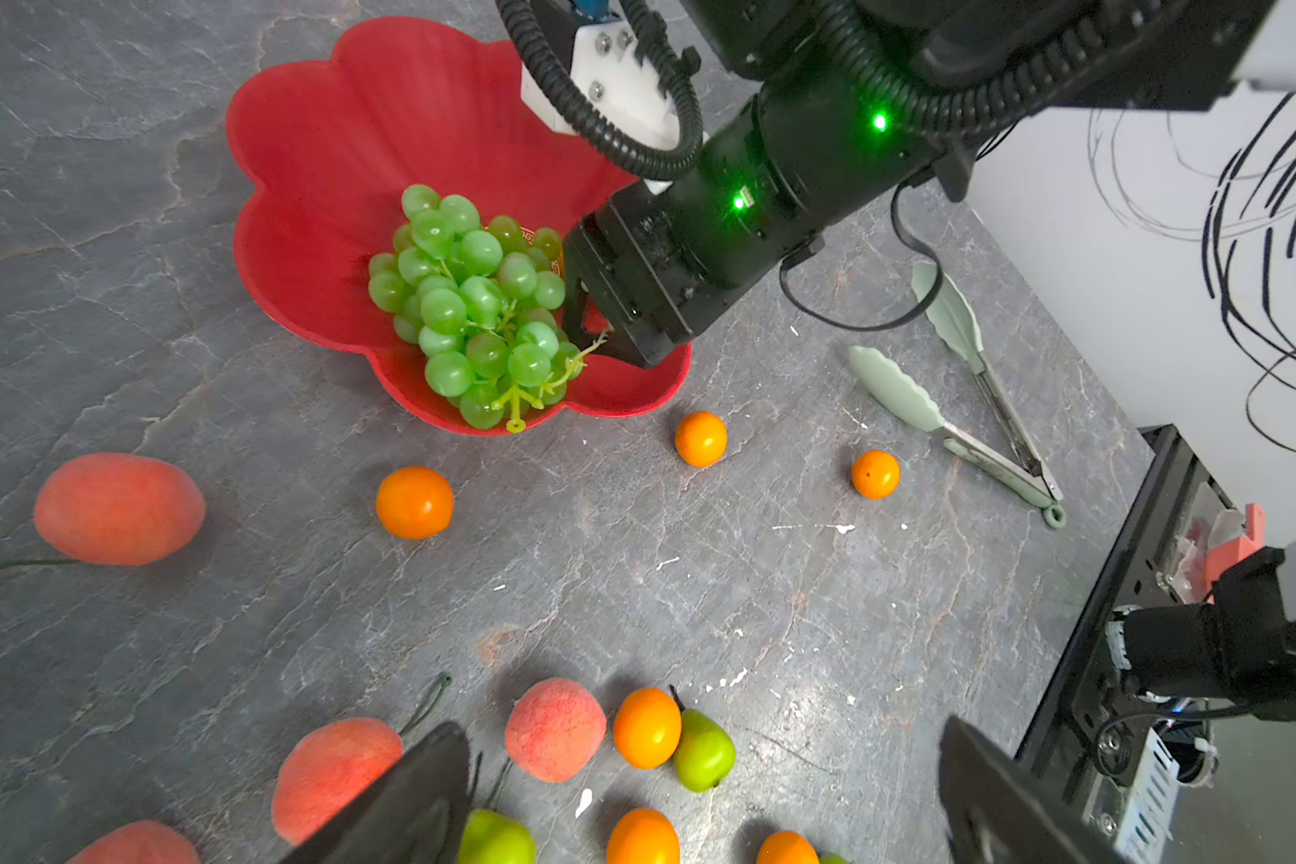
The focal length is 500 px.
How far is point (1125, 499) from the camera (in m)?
0.503
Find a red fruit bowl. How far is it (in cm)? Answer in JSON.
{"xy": [409, 110], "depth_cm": 29.7}
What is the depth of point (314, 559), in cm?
23.2
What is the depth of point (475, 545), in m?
0.261
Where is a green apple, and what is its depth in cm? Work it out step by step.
Location: (704, 757)
Edges: (677, 747), (735, 758)
Apparent span = sqrt((735 - 677)^2 + (758 - 747)^2) = 59 px
Physical span ≈ 2.9 cm
Depth = focal length * physical span / apparent span = 500 * 2.9 / 59 = 24.6 cm
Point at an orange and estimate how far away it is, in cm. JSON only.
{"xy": [414, 494], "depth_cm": 23.1}
